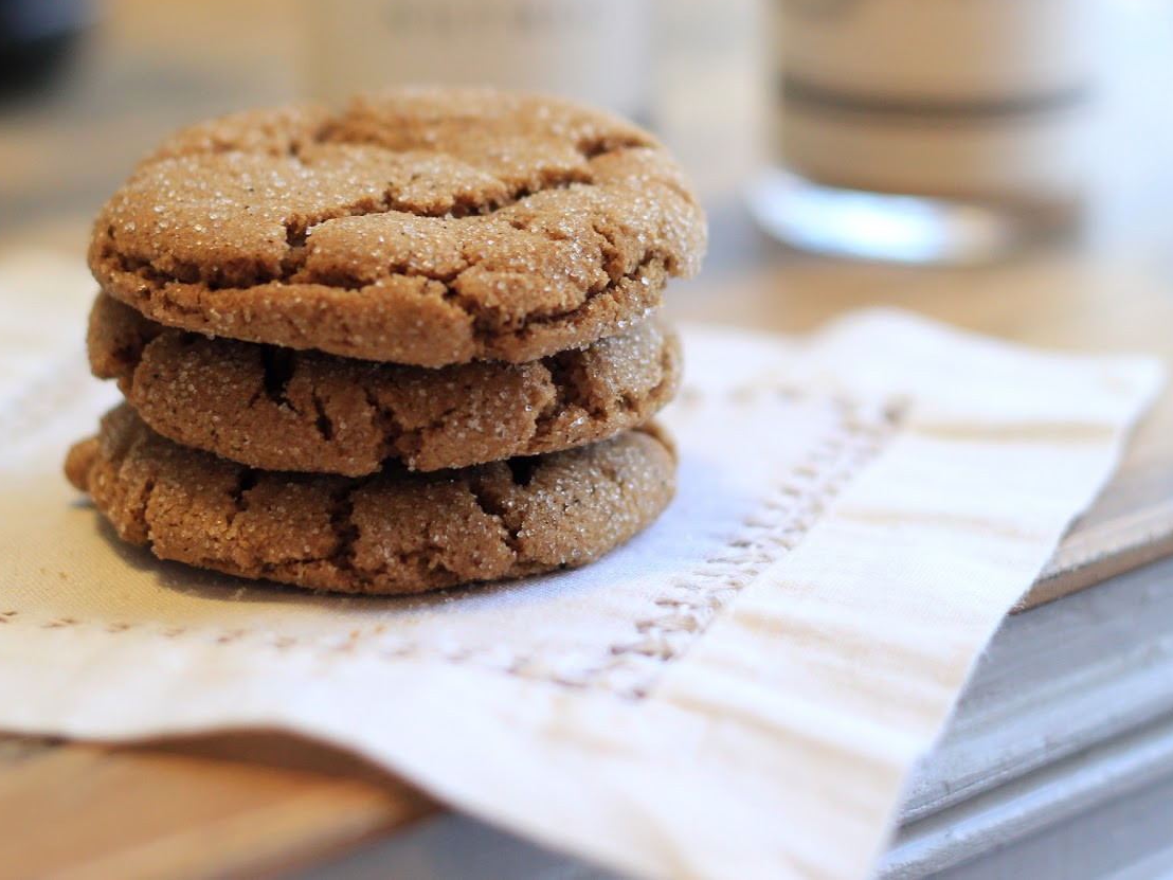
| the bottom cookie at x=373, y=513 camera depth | 13.0 inches |
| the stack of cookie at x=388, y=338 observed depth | 12.5 inches |
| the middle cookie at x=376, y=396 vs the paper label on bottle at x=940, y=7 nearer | The middle cookie |
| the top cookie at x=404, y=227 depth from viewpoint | 13.0 inches |
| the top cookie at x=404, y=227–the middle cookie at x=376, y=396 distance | 0.8 inches |
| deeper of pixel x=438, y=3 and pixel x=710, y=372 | Pixel x=438, y=3 |
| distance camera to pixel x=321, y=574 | 12.9 inches |
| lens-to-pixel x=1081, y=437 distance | 15.2 inches |
